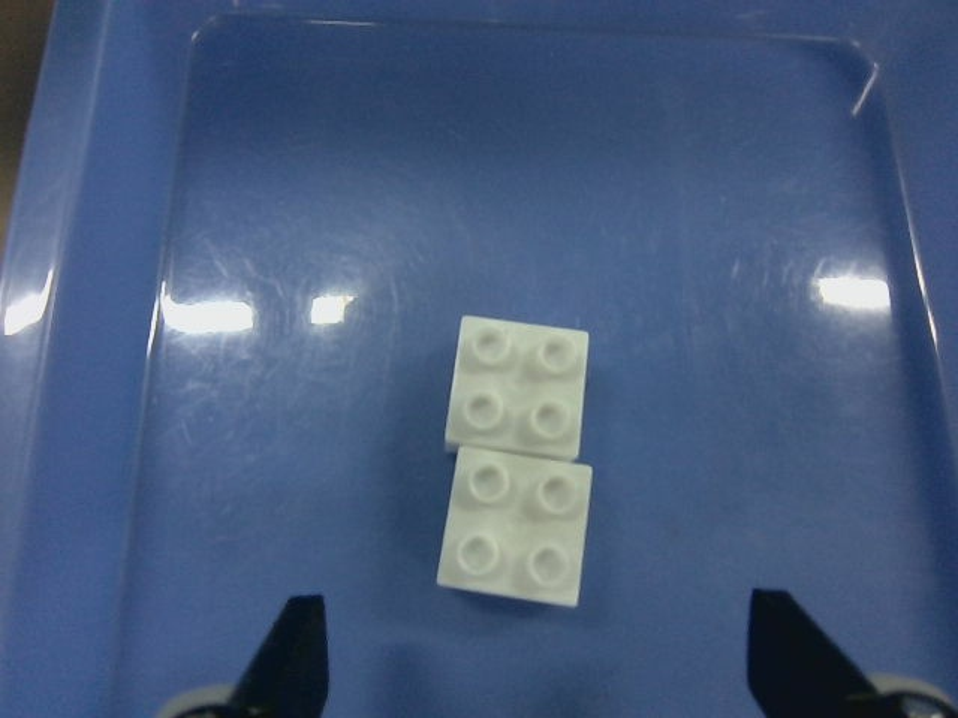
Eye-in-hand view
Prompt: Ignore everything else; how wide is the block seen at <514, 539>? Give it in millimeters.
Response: 31

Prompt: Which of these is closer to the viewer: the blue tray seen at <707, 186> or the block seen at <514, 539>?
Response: block

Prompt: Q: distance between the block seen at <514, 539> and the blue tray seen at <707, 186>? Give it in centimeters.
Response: 12.1

